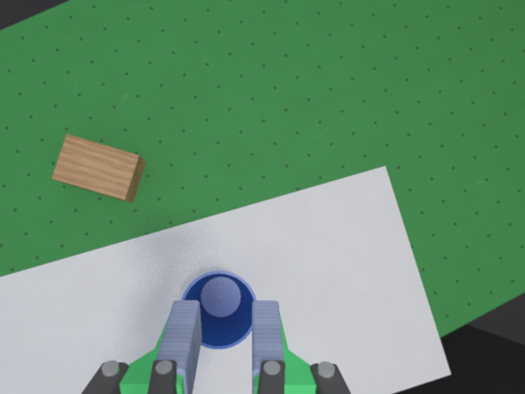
[request] Sideways move to line up with the cup, please.
[reply] The arm's lateral step to align the jaws with the cup is 27 millimeters left.
[request] What's the approach distance from the fingertips to the spot at pixel (294,76)?
[reply] Ignoring sideways offset, the spot at pixel (294,76) is ahead of the fingertips along the tool axis by 422 millimeters.
[request] Give the along-axis distance from the fingertip plane to the block.
[reply] The axial distance from the jaws to the block is 314 millimeters.
[request] I want to know the distance between the gripper fingertips and the spot at pixel (395,308).
[reply] From the end effector fingertips to the spot at pixel (395,308) it is 408 millimeters.
